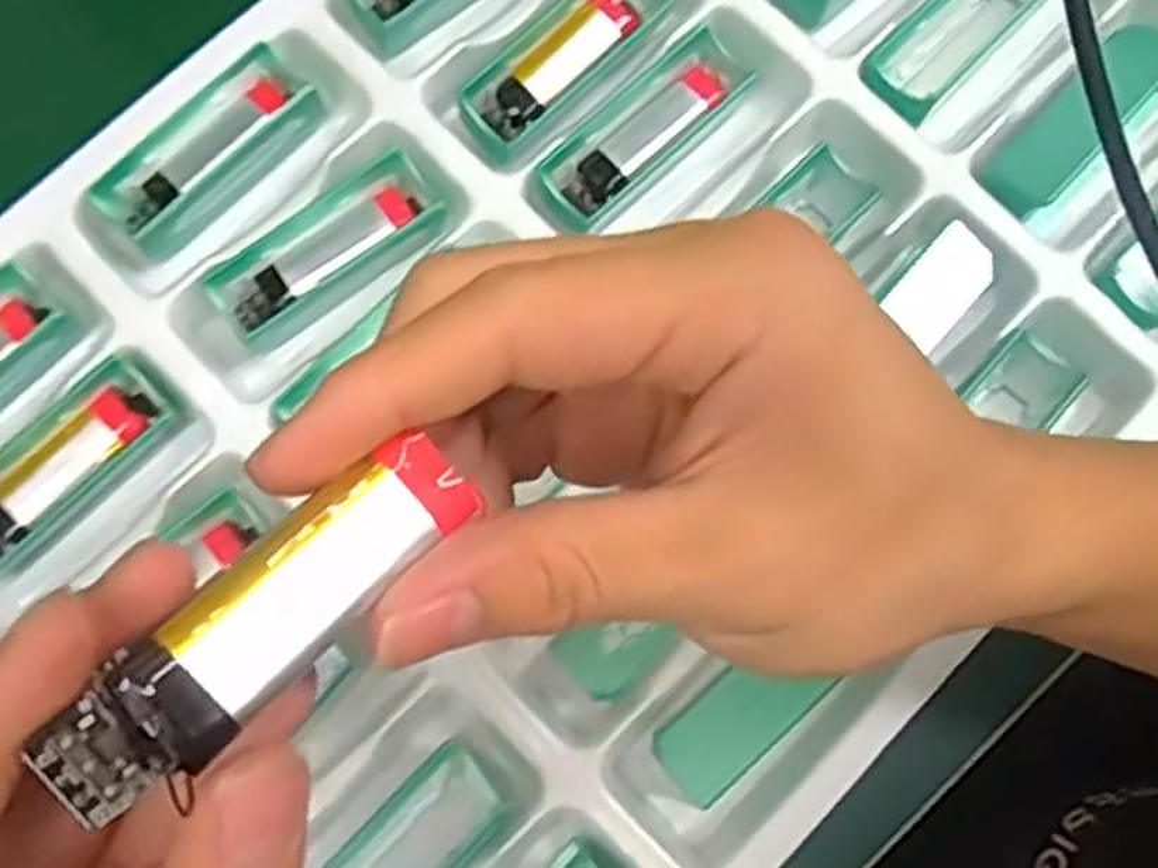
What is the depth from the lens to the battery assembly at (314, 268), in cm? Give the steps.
Edges: (233, 317), (411, 195)
Physical size parallel to the image plane ≈ 7.2 cm
Size in the image = √((411 − 233)² + (317 − 195)²) = 216 px
Focal length ≈ 1080 px
Distance from the camera = focal length × physical size / size in the image = 1080 × 7.2 / 216 = 36.0 cm
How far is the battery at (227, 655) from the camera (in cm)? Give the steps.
Edges: (56, 797), (454, 466)
Physical size parallel to the image plane ≈ 7.2 cm
Size in the image = √((454 − 56)² + (797 − 466)²) = 518 px
Distance from the camera = focal length × physical size / size in the image = 1080 × 7.2 / 518 = 15.0 cm
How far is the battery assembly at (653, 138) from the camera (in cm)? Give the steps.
Edges: (569, 202), (718, 72)
Physical size parallel to the image plane ≈ 6.8 cm
Size in the image = √((718 − 569)² + (202 − 72)²) = 198 px
Distance from the camera = focal length × physical size / size in the image = 1080 × 6.8 / 198 = 37.1 cm
